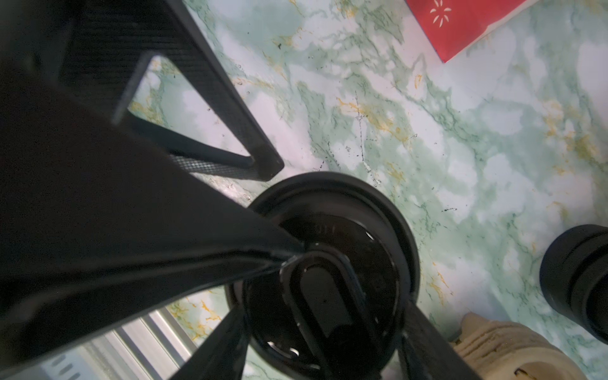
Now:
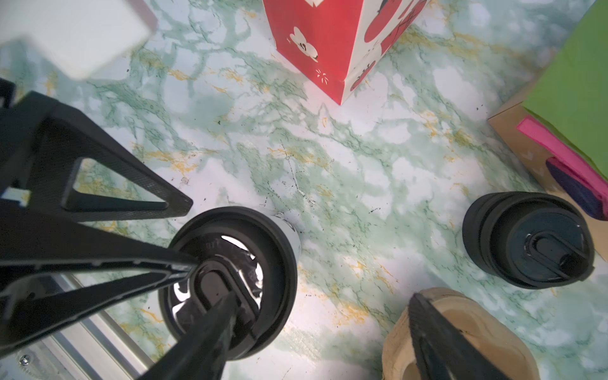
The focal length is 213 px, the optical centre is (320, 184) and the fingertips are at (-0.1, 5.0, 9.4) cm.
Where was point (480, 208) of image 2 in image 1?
[581, 241]
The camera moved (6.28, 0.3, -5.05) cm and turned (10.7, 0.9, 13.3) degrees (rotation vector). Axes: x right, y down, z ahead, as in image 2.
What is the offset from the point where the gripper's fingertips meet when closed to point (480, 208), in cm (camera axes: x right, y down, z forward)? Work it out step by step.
In image 1: (581, 241)
Lens distortion: small
Without the rotation = (581, 241) rotated by (-10.7, -0.9, -13.3) degrees = (594, 219)
Parallax in x = 594 - 480 = 114 px
Pixels from centre = 594 - 320 = 274 px
Depth = (focal length * move right - pixels from centre * move ahead) / parallax = (213 * 6.28 - 274 * (-5.05)) / 114 = (1337.64 - (-1383.7)) / 114 = 2721.34 / 114 = 23.9 cm
Right of the camera ≈ 17.8 cm
Down from the camera ≈ 2.6 cm
From the fingertips = (right, down, depth) - fingertips = (17.8, 2.6, 23.9) - (-0.1, 5.0, 9.4) = (17.9, -2.4, 14.5) cm
If I closed now, would that point be between the fingertips? no
